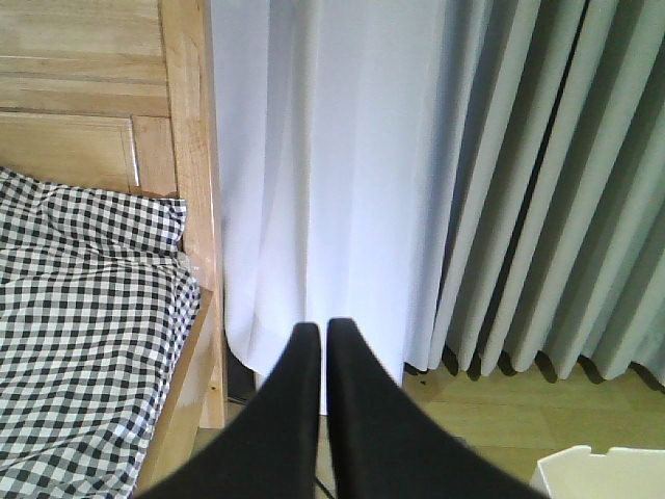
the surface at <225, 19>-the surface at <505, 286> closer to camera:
The surface at <225, 19>.
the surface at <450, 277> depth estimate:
1.2m.
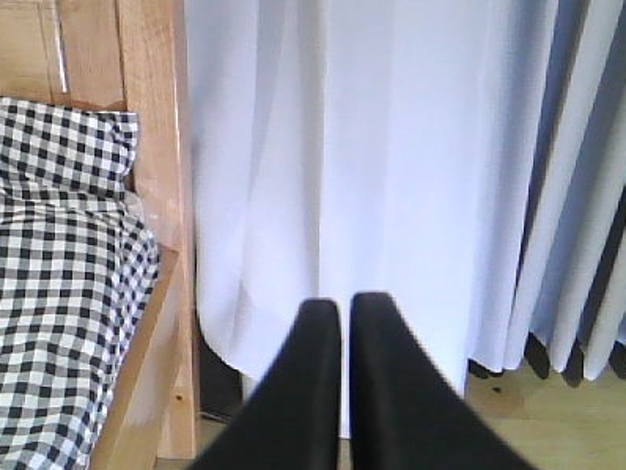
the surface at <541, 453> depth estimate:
1.3m.
